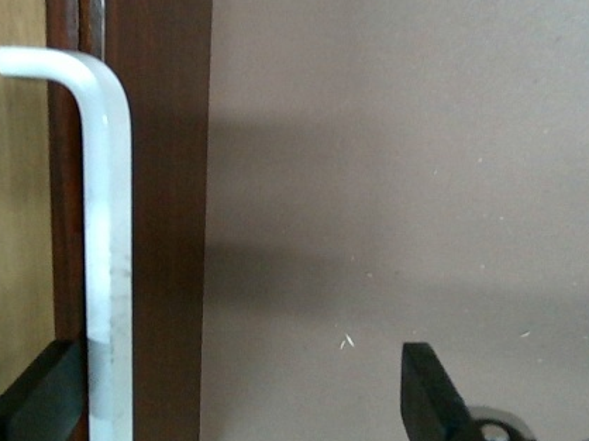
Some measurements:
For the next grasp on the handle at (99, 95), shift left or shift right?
left
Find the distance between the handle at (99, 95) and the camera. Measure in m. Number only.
0.140
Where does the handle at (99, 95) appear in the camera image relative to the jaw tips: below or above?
above
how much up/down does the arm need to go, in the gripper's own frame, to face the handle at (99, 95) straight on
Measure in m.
0.082 up
